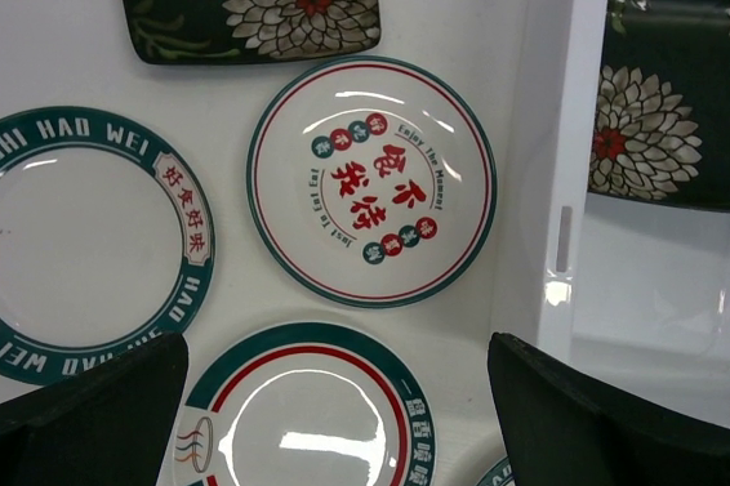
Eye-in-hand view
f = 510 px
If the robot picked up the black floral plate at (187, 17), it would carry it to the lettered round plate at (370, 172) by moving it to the right in the frame.
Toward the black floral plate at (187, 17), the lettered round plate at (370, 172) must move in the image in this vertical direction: up.
